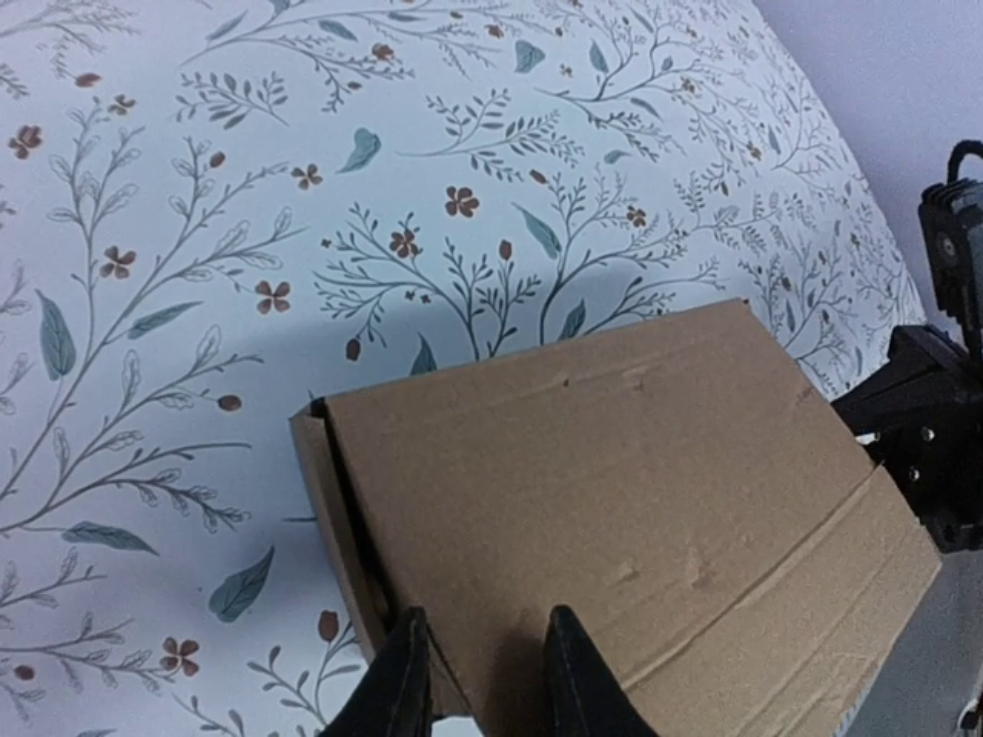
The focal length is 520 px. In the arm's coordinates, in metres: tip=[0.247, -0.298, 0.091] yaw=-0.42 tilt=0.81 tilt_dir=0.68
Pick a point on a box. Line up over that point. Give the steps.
Box: at (615, 492)
Spot straight below the gripper: (488, 631)
Error right in the picture ≈ 0.039 m
Error up in the picture ≈ 0.027 m
Picture right, in the arm's axes = (cos(yaw), sin(yaw)) = (cos(-0.42), sin(-0.42)) = (0.913, -0.408)
Picture up, in the arm's axes = (-sin(yaw), cos(yaw)) = (0.408, 0.913)
Move = error right · picture right + error up · picture up = 0.039 · (0.913, -0.408) + 0.027 · (0.408, 0.913) = (0.047, 0.009) m
New position = tip + move = (0.247, -0.298) + (0.047, 0.009) = (0.294, -0.289) m
Length of the move = √(0.047² + 0.009²) = 0.048 m
Lined up already (within 0.02 m)? 0.048 ≥ 0.02, so no
